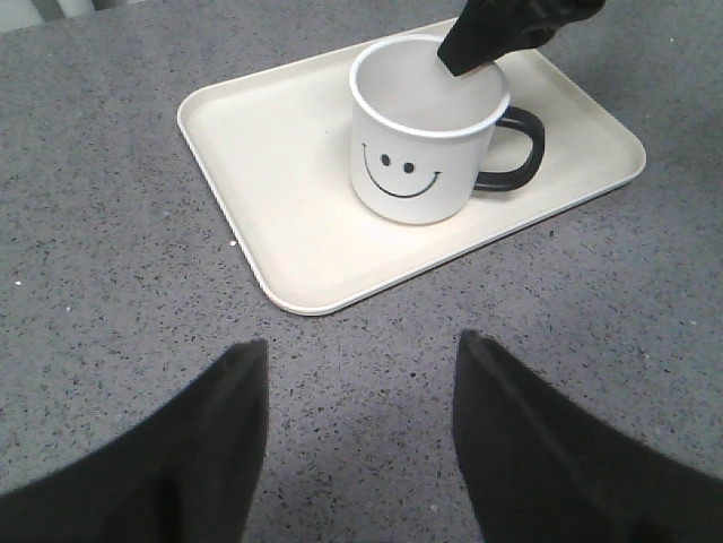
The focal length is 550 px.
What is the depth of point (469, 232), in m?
0.371
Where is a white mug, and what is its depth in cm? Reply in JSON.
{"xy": [423, 121], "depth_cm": 38.7}
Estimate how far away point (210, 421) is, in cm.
8.4
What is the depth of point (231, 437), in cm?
9.2
